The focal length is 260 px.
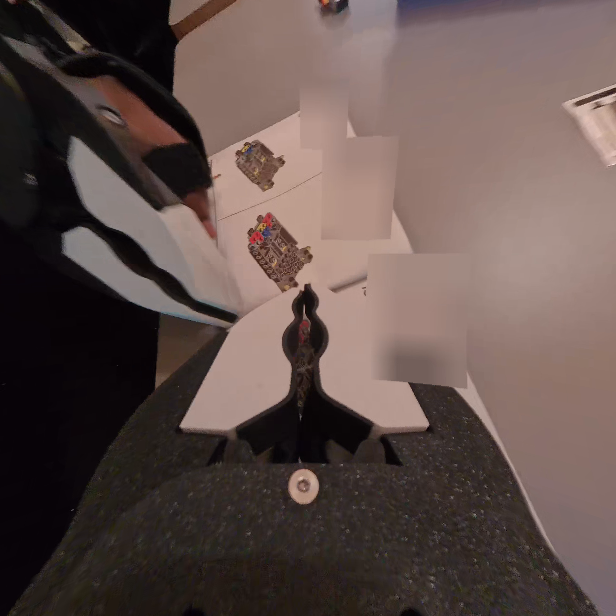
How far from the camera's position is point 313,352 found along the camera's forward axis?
0.15 metres

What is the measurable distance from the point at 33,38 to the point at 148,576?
2.360 ft

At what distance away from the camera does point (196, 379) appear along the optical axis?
77mm

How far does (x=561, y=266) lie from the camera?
0.12 metres

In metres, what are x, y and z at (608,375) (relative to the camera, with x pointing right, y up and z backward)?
(0.123, -0.027, -0.105)

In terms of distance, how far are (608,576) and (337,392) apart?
0.12m

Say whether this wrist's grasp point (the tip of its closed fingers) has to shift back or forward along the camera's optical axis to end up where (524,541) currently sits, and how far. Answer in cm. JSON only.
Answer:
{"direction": "back", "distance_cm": 9.8}

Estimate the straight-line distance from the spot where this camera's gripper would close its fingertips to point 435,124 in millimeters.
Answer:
151

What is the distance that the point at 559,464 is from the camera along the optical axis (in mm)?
101

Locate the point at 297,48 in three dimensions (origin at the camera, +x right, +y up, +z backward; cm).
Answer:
(-1.1, 27.2, -27.2)

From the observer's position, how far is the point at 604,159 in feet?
0.44

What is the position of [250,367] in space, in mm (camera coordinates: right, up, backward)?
(-18, -19, -80)

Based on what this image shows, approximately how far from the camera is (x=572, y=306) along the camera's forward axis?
118 millimetres

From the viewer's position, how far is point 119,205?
4.25 inches

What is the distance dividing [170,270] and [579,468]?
0.609 feet

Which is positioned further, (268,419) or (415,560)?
(268,419)

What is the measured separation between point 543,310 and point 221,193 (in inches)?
9.47

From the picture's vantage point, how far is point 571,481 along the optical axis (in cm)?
9.9

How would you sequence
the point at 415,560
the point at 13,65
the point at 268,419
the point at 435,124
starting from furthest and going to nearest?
1. the point at 435,124
2. the point at 13,65
3. the point at 268,419
4. the point at 415,560

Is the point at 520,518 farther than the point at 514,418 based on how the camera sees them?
No

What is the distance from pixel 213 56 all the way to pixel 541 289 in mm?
445

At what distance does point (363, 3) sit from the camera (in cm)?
25.9

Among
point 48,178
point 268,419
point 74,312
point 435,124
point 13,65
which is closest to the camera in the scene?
point 268,419

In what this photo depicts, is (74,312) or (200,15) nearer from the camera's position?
(74,312)

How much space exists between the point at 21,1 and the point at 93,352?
1.15 m

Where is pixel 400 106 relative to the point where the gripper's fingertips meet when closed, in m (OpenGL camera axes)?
(0.071, 0.143, -0.052)

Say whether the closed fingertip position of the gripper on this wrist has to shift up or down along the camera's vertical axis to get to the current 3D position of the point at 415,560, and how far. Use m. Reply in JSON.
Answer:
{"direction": "down", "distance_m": 0.050}
